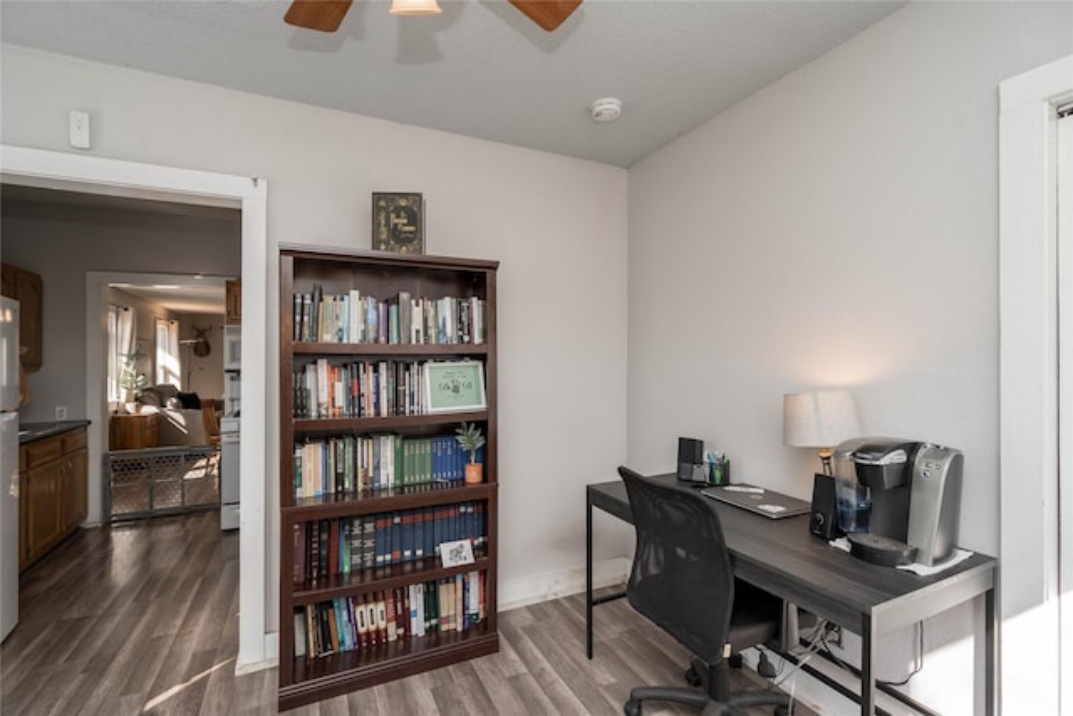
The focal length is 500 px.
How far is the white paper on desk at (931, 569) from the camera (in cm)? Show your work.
Opposite edges: (908, 572), (973, 551)
Real span ≈ 18.9 cm
Span in pixels = √((973 − 908)² + (572 − 551)²) = 68 px
Distance = focal length × real span / span in pixels = 500 × 18.9 / 68 = 139.0 cm
